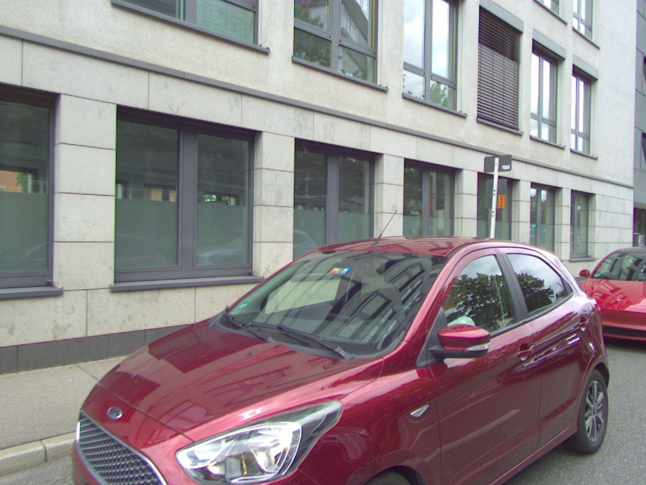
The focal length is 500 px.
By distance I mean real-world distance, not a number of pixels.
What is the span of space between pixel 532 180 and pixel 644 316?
6583 millimetres

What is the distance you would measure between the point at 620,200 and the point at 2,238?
1870 centimetres

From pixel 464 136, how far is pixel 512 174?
226 cm

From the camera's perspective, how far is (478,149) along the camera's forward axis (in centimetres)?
1112

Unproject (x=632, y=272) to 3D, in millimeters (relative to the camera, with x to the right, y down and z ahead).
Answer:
(5539, 515, 9433)

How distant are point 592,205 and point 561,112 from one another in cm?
361

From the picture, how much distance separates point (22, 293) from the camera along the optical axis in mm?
4730

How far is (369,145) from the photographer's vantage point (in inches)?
334

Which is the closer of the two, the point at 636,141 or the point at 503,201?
the point at 503,201

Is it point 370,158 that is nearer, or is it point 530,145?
point 370,158

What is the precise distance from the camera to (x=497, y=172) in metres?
10.6

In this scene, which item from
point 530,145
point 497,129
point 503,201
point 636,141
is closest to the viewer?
point 503,201

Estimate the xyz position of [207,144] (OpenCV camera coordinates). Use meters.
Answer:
(-2.17, -1.78, 9.17)

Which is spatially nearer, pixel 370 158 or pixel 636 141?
pixel 370 158

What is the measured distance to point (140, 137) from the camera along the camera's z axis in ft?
27.7

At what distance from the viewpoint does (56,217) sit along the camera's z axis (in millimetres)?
5134

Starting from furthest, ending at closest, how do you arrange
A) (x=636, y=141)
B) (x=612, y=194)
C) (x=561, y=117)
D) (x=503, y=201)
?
(x=636, y=141) > (x=612, y=194) > (x=561, y=117) > (x=503, y=201)

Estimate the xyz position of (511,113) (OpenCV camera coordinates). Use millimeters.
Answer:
(4527, -3009, 12382)

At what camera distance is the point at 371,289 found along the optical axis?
12.9 feet

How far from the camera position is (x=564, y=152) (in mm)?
14477

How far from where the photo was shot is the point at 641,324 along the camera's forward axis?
707cm

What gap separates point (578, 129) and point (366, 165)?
31.8 feet

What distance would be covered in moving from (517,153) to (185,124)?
29.1 ft
